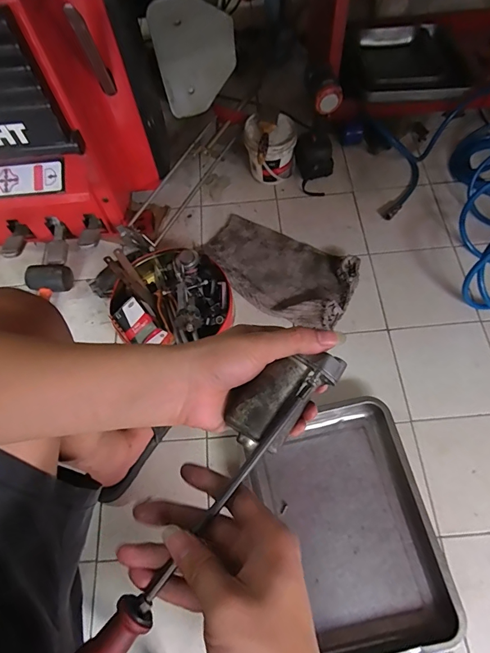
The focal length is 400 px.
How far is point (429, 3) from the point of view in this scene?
1.397 meters

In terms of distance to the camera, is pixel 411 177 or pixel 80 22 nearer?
pixel 80 22

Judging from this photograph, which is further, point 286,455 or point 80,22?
point 286,455

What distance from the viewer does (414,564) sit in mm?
668

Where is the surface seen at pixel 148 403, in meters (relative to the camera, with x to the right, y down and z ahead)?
(-0.070, 0.056, 0.294)

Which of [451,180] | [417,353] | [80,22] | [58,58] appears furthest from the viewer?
[451,180]

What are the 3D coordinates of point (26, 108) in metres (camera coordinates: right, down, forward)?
(-0.369, -0.368, 0.680)

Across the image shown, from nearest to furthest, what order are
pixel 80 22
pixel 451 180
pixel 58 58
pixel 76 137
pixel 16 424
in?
pixel 16 424
pixel 80 22
pixel 58 58
pixel 76 137
pixel 451 180

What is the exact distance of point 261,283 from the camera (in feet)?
3.061

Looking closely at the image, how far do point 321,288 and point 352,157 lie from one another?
438 mm

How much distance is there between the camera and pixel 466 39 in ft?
3.836

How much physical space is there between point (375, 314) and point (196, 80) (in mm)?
646

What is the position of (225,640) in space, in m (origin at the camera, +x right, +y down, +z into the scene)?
(-0.010, 0.164, 0.211)

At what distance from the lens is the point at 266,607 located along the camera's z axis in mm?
216

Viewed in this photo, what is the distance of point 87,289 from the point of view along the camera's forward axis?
0.967 m

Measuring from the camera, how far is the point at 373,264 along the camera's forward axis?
0.941 metres

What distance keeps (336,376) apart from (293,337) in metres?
0.047

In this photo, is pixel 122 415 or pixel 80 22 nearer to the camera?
pixel 122 415

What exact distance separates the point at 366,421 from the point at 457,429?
0.172 meters

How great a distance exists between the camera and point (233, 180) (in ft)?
3.603

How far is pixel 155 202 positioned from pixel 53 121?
36.6cm

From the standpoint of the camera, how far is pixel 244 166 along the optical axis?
112.0 centimetres

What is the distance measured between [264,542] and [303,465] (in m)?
0.528
